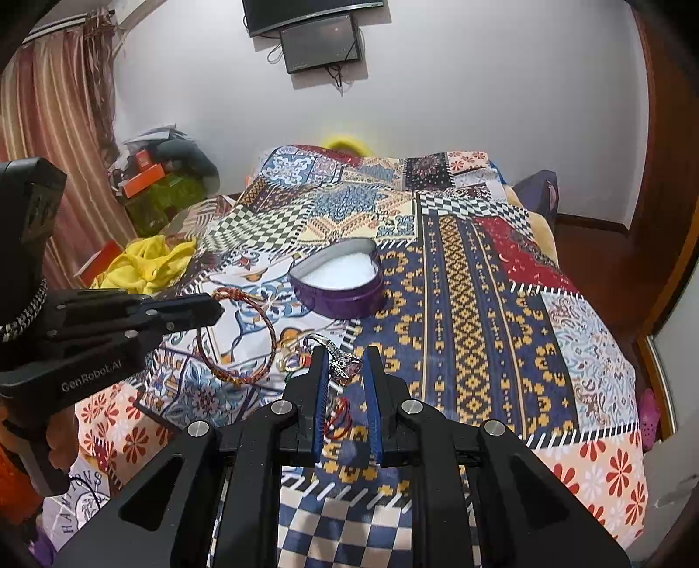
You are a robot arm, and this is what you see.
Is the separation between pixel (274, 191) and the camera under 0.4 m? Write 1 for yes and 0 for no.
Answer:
0
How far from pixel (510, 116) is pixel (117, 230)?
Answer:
Straight line: 2.522 m.
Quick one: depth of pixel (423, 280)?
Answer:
That's 0.271 m.
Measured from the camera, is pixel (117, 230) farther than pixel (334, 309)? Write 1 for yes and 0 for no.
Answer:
1
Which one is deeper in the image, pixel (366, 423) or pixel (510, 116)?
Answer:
Pixel (510, 116) is the more distant one.
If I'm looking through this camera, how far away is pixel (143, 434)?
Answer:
The depth is 0.160 m.
